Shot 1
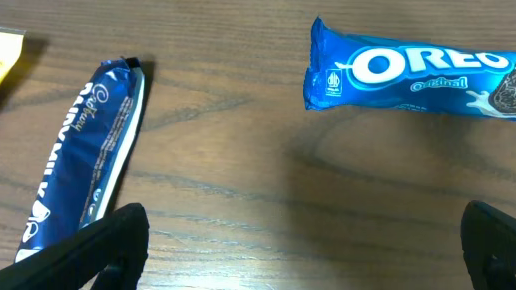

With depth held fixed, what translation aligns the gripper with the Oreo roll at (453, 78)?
right: 3.4 inches; up: 0.4 inches
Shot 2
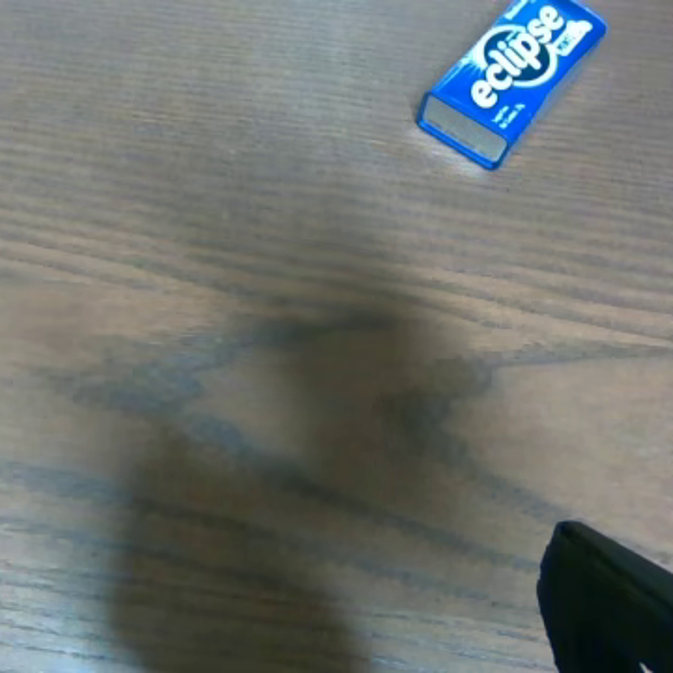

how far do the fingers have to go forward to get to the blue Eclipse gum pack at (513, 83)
about 7.0 inches
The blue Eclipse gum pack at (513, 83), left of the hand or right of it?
right
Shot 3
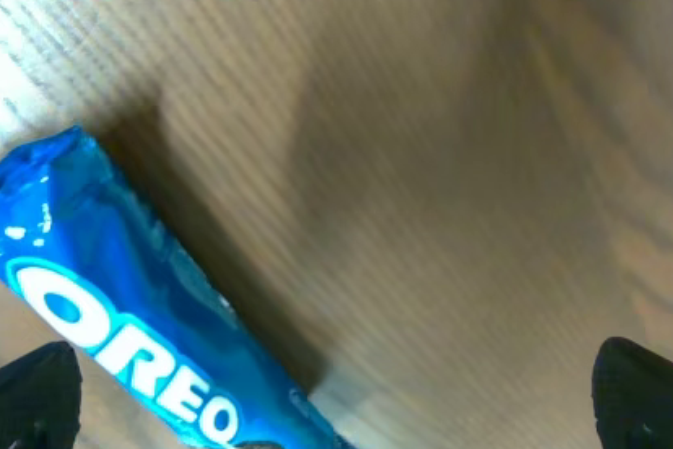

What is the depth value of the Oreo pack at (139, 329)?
about 6.1 inches
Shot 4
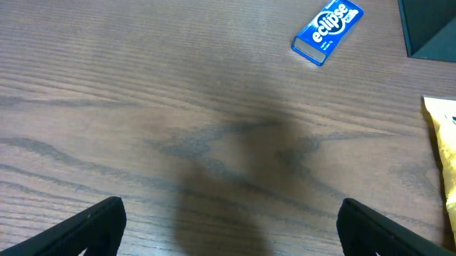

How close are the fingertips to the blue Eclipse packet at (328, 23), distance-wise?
about 8.8 inches
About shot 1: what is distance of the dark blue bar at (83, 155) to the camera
about 7.6 inches
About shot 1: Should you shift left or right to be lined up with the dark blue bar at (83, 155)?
left
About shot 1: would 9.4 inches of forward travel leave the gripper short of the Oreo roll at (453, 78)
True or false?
false
